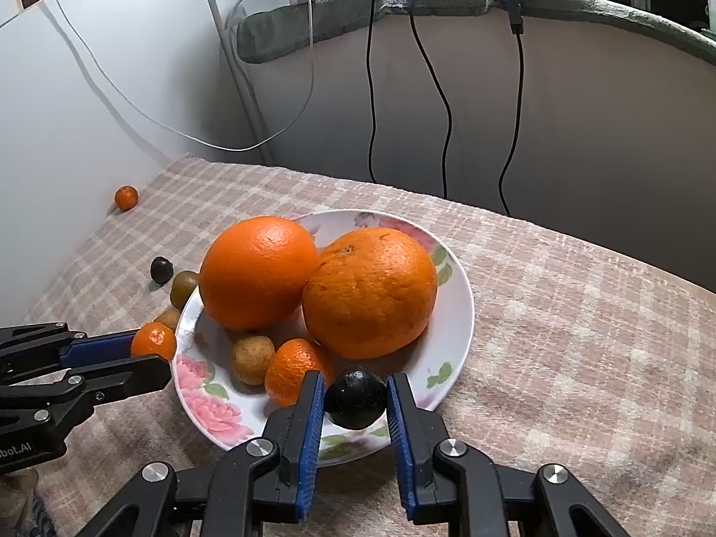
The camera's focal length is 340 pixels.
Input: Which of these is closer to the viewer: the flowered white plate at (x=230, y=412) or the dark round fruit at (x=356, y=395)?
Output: the dark round fruit
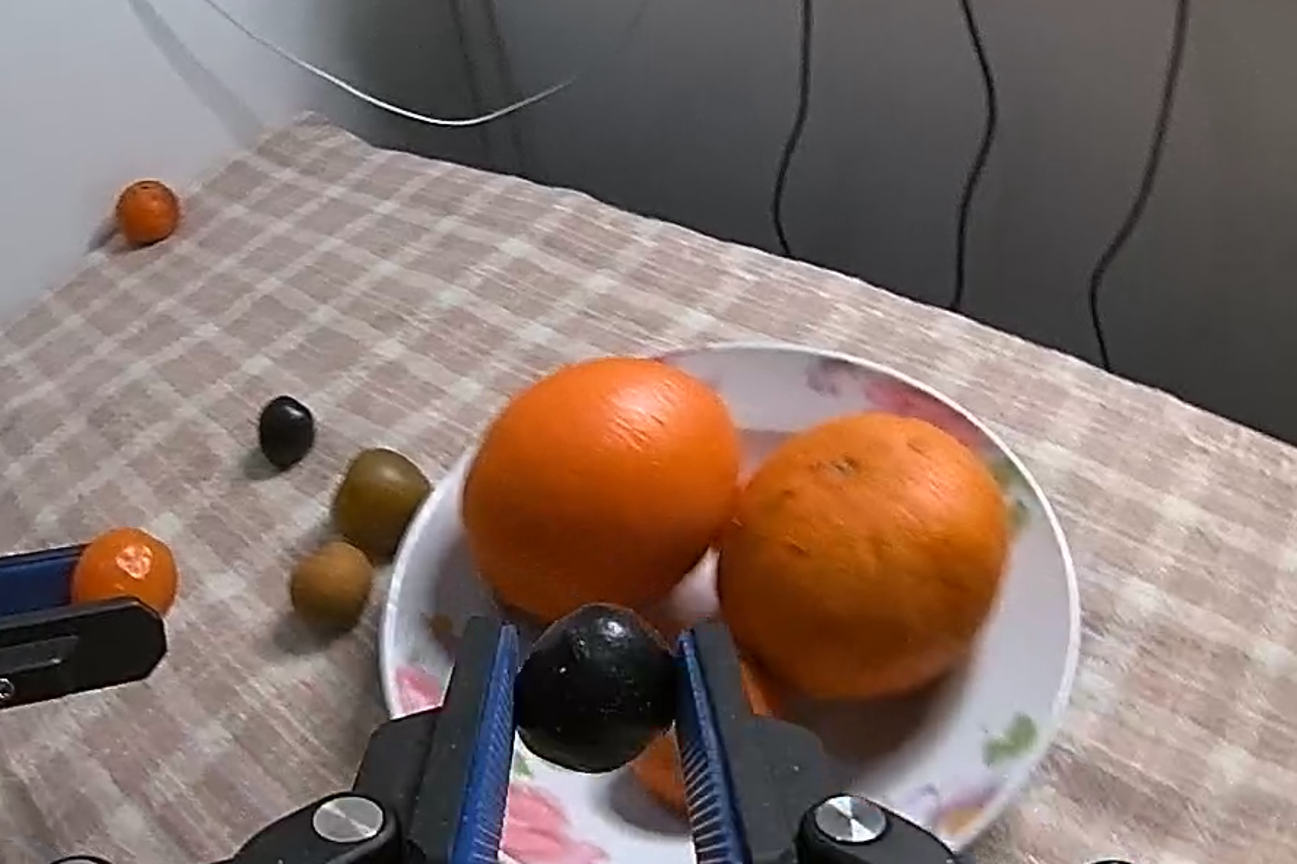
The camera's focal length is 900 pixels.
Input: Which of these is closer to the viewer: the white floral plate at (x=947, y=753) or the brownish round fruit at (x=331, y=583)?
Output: the white floral plate
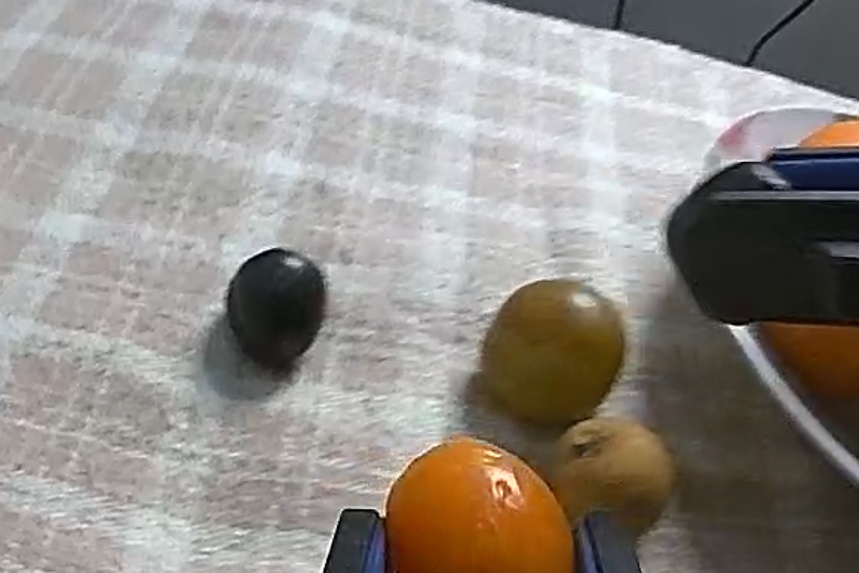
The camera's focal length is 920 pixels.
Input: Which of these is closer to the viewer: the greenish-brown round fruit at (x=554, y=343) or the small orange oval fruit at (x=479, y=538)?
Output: the small orange oval fruit
